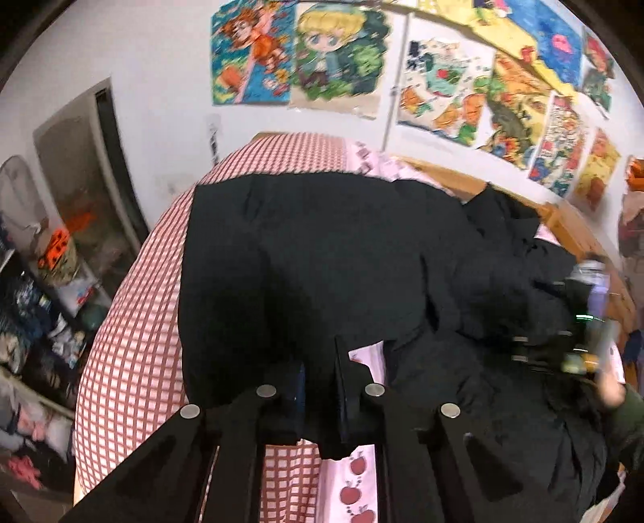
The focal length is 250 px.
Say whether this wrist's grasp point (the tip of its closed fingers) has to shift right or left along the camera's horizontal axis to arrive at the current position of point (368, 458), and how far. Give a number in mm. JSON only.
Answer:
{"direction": "right", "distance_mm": 40}

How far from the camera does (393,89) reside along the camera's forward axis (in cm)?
51.0

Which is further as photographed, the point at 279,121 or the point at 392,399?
the point at 279,121

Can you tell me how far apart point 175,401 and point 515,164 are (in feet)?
3.347

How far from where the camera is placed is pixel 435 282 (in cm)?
29.6

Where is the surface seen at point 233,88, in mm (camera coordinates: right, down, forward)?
(-249, -562, 535)

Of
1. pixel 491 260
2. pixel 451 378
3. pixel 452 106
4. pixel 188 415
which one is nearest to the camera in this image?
pixel 188 415

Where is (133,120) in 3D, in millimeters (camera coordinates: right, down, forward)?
(-684, -592, 580)

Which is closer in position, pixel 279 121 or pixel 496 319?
pixel 496 319

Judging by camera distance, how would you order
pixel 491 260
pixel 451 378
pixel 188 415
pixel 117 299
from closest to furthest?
pixel 188 415 < pixel 117 299 < pixel 451 378 < pixel 491 260

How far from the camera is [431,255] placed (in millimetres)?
313

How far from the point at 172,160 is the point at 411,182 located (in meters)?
0.824

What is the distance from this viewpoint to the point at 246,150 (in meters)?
0.309

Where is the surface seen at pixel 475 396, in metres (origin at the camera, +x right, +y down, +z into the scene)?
(0.167, 0.123, 0.201)

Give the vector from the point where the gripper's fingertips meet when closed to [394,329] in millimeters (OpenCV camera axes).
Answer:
(77, 15, 109)

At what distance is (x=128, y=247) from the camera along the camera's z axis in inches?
42.05

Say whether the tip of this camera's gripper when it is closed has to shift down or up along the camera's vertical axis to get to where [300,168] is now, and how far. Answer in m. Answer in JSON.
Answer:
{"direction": "up", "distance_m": 0.176}

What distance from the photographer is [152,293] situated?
186 mm

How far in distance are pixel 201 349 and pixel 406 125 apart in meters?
0.742

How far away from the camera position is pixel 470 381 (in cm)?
21.7

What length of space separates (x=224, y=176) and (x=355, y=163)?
0.192 m

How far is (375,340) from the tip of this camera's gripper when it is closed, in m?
0.115

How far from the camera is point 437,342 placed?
10.08 inches

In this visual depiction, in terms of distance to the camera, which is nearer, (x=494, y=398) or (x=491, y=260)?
(x=494, y=398)

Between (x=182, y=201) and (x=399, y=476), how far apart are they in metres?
0.320

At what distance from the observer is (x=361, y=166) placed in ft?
1.134

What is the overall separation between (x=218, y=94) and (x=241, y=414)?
818 millimetres
